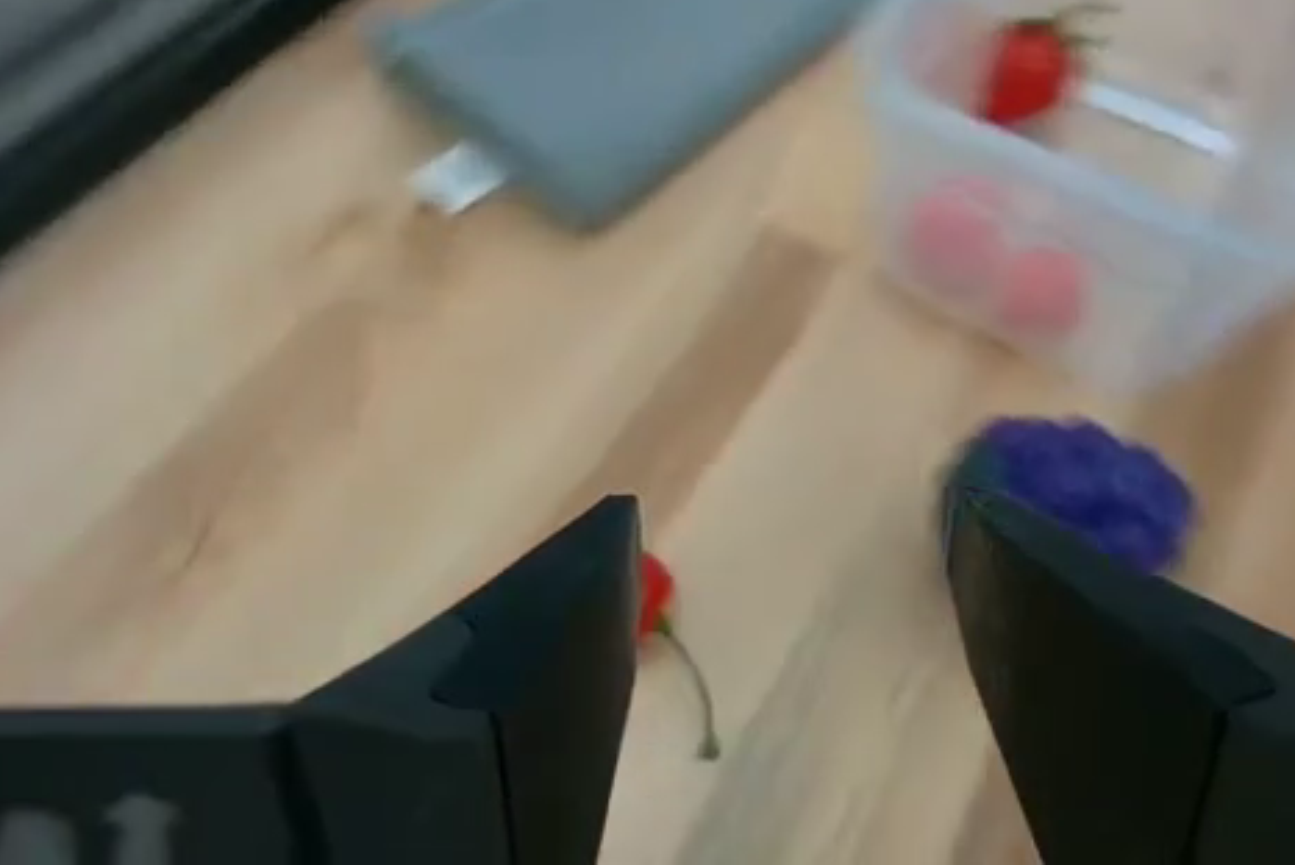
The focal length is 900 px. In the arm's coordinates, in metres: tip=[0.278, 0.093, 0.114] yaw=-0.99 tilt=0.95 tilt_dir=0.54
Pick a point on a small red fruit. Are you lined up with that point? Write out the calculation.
Small red fruit: at (662, 616)
Spot straight below the gripper: (727, 749)
Offset right in the image ≈ -0.015 m
Offset up in the image ≈ 0.032 m
Image right, in the arm's axes = (cos(yaw), sin(yaw)) = (cos(-0.99), sin(-0.99)) = (0.549, -0.836)
Image up, in the arm's axes = (-sin(yaw), cos(yaw)) = (0.836, 0.549)
Move = offset right · image right + offset up · image up = -0.015 · (0.549, -0.836) + 0.032 · (0.836, 0.549) = (0.019, 0.030) m
New position = tip + move = (0.278, 0.093) + (0.019, 0.030) = (0.297, 0.123) m
Length of the move = √(0.019² + 0.030²) = 0.036 m
Lined up (within 0.02 m)? 0.036 ≥ 0.02, so no
